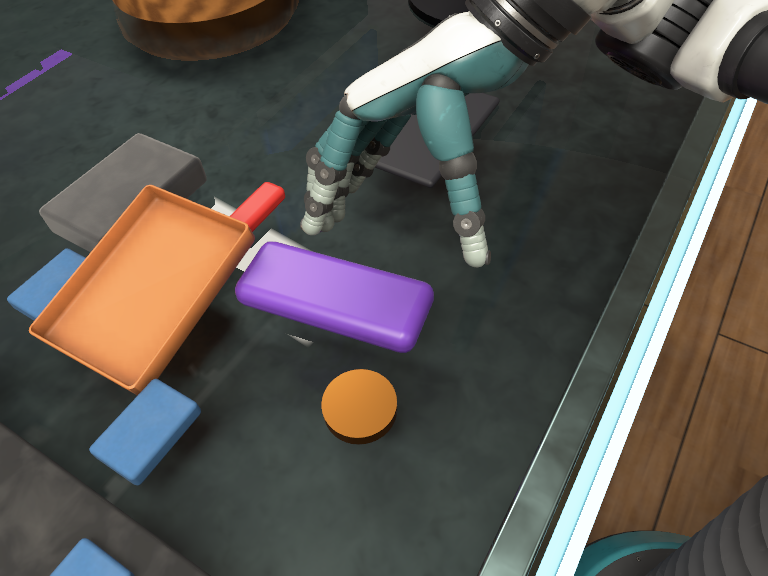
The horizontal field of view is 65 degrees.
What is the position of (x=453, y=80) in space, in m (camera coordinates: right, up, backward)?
(0.039, 0.117, -0.343)

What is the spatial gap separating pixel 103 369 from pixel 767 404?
160.5 cm

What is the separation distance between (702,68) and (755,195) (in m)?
1.820

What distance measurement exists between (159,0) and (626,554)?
1.327m

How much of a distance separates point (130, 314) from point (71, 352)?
0.074 meters

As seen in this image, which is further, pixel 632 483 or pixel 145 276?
pixel 632 483

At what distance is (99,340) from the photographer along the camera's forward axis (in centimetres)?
67.8

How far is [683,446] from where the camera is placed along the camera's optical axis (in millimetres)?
1514

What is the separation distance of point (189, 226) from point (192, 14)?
0.573 metres

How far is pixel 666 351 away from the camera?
5.521ft

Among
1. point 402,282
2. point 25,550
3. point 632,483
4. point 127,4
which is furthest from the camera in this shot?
point 632,483

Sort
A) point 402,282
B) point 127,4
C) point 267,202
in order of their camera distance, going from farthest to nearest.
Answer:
1. point 127,4
2. point 267,202
3. point 402,282

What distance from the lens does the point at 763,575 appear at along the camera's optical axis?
20.39 inches

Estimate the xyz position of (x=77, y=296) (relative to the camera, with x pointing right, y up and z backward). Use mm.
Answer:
(-359, -10, -709)

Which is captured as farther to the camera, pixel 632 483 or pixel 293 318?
pixel 632 483

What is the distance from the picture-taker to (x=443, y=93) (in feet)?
1.114

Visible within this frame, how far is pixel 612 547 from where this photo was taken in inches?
45.92

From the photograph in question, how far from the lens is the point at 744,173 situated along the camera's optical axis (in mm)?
2103

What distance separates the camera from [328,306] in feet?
2.166

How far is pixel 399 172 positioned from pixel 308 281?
0.233 m

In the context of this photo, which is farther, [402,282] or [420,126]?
[402,282]

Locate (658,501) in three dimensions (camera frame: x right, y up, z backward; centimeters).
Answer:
(65.0, -50.6, -143.5)

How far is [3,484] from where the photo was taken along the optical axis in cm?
57.9
